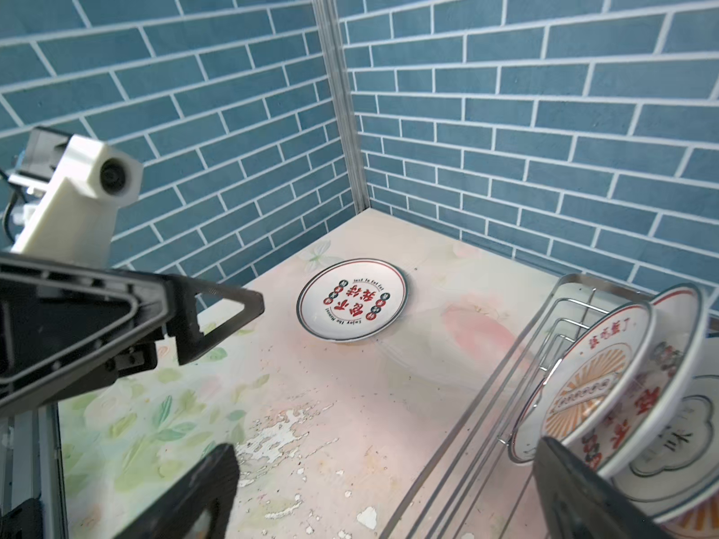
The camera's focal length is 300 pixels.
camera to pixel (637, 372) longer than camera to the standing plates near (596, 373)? No
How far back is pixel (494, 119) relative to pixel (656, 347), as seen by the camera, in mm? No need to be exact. 303 millimeters
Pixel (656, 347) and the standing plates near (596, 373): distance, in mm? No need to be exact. 45 millimeters
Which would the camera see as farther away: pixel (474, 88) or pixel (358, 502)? Pixel (474, 88)
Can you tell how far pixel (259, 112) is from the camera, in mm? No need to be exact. 636 millimeters
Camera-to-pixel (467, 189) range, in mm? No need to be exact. 606 millimeters
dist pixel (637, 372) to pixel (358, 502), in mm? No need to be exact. 286 millimeters
